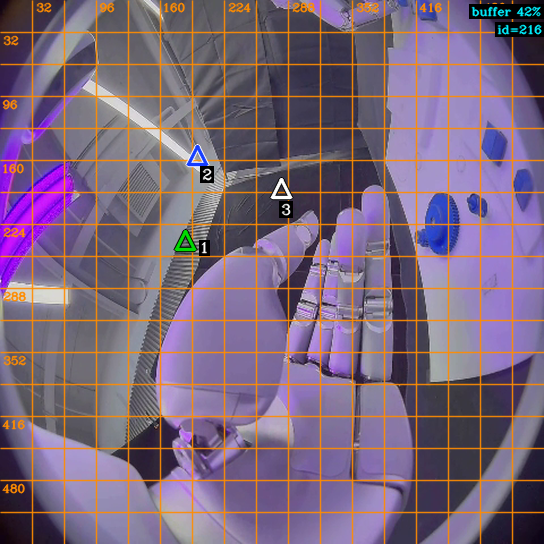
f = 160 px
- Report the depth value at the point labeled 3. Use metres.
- roughly 1.10 metres
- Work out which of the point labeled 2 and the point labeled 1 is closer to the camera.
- the point labeled 1
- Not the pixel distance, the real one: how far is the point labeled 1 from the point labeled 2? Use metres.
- roughly 1.59 metres
